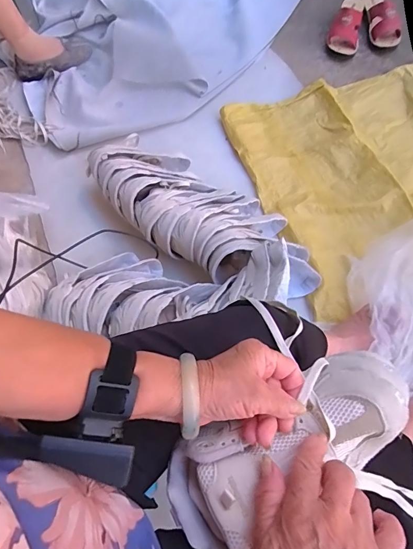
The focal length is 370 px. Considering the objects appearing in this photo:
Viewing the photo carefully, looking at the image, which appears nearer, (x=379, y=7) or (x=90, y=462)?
(x=90, y=462)

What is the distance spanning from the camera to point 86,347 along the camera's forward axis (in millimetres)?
275

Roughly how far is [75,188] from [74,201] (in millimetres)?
32

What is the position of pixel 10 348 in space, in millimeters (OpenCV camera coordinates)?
(-133, 50, 250)

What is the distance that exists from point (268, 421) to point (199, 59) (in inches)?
39.88

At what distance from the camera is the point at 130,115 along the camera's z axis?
98.8 cm

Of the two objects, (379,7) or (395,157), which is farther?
(379,7)

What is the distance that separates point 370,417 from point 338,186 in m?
0.676

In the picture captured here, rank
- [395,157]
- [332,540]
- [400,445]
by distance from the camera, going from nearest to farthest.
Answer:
[332,540]
[400,445]
[395,157]

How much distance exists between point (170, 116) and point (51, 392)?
0.882 m

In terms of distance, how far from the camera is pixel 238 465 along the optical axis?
1.045 ft

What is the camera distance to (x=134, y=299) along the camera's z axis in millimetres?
691

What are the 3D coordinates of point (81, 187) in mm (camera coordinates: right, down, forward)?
(-313, -218, 920)

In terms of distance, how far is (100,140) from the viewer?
96.9 centimetres

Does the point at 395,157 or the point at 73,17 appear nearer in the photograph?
the point at 395,157

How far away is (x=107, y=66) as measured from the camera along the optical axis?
1030 mm

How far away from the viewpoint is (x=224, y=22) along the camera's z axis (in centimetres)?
106.6

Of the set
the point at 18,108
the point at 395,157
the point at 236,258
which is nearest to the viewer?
the point at 236,258

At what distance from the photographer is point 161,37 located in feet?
3.448

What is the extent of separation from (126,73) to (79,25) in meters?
0.250

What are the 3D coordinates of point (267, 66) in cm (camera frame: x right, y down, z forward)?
(17.6, -59.7, 106.0)

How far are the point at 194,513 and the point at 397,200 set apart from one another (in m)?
0.768

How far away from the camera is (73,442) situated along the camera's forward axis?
271mm
